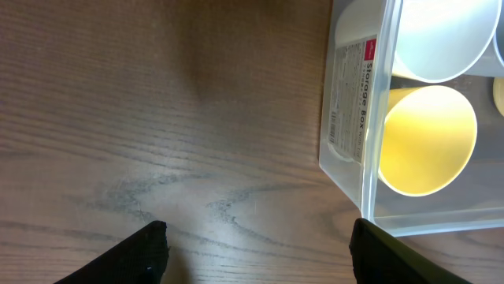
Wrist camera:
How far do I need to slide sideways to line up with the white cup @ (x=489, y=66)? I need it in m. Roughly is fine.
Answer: For the white cup @ (x=489, y=66): 0.25 metres to the right.
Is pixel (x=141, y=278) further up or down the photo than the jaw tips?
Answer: In the photo, pixel (x=141, y=278) appears further down.
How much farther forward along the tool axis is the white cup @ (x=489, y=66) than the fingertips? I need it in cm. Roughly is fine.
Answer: 20 centimetres more.
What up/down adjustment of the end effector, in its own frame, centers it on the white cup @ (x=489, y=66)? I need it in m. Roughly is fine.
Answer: In the end effector's frame, the vertical correction needed to align with the white cup @ (x=489, y=66) is 0.03 metres up.
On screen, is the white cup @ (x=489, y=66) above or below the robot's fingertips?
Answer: The white cup @ (x=489, y=66) appears above the robot's fingertips in the photo.
